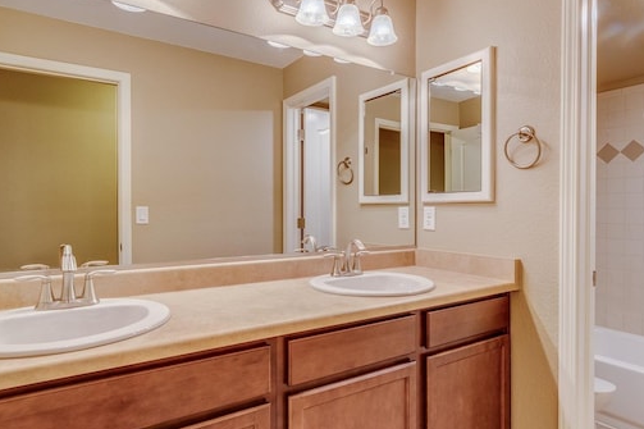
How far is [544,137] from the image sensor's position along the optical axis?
1531 mm

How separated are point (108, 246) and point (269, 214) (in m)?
0.64

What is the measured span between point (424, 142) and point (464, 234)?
0.56 metres

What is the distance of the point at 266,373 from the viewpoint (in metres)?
1.04

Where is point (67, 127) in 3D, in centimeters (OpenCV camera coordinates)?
(-87, -30, 135)

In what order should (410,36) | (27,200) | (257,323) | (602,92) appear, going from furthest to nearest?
(602,92) → (410,36) → (27,200) → (257,323)

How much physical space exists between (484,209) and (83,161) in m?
1.63

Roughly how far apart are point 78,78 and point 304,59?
2.96 feet

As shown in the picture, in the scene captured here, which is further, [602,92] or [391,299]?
[602,92]

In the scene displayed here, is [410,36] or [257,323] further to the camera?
[410,36]

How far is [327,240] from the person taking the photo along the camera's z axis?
1.94 m

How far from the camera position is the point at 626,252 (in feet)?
9.58

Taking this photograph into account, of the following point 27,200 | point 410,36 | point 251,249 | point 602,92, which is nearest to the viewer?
point 27,200

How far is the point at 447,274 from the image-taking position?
5.97ft

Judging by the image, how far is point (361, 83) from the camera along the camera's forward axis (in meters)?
2.01

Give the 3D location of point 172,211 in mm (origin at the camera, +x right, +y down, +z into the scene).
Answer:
(-582, -10, 1524)

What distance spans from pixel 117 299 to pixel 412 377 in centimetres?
104

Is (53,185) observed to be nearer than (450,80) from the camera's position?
Yes

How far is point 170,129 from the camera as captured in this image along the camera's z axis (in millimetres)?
1541

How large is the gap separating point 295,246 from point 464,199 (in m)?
0.83

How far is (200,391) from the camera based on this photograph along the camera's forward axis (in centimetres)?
94

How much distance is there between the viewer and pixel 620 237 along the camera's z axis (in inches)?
116

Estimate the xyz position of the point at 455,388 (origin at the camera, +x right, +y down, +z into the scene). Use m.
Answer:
(0.50, 0.65, 1.45)
